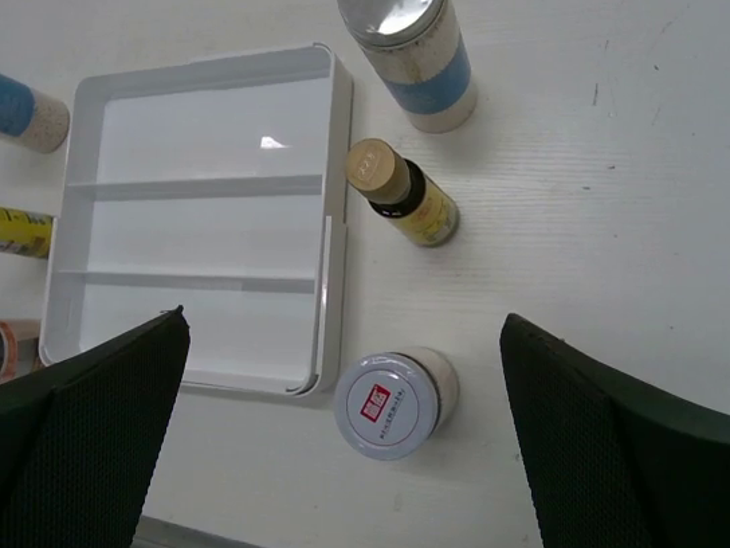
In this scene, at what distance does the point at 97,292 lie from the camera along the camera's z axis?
497mm

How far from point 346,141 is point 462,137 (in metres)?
0.093

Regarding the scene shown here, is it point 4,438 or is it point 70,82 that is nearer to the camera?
point 4,438

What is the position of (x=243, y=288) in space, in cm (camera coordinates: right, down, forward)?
(-10.3, 1.2, 44.6)

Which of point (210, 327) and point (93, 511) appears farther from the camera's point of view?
point (210, 327)

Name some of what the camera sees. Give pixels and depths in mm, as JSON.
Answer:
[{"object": "short jar", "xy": [392, 403], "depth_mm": 306}]

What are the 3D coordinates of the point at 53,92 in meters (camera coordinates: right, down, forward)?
(-0.329, -0.192, 0.544)

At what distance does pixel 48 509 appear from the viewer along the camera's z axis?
0.281ft

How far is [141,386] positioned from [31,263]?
1.663 feet

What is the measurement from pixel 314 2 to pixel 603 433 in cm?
46.0

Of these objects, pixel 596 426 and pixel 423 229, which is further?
pixel 423 229

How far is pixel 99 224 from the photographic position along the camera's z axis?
0.504 m

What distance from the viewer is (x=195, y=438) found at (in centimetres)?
45.5

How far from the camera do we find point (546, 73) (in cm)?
38.6

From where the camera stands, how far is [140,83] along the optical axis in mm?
487

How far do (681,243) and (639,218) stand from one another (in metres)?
0.031

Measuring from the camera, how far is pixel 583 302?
36.5 centimetres

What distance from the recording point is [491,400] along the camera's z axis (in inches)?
14.94
